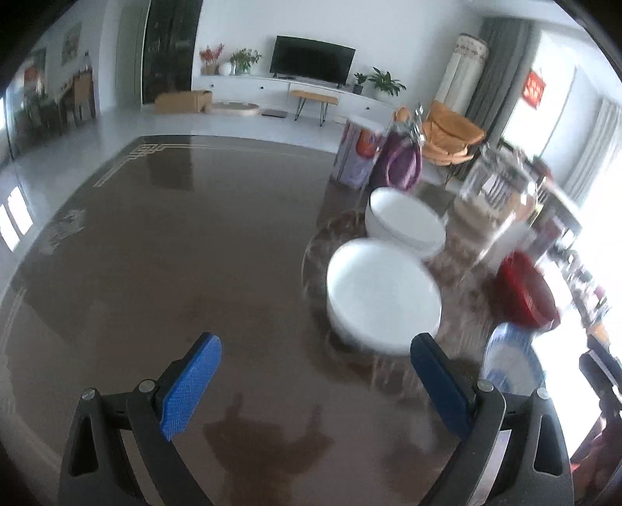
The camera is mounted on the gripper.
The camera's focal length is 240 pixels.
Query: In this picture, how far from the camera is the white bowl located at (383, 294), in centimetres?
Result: 23.5 centimeters
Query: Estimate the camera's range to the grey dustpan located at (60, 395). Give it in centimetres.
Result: no grey dustpan in view
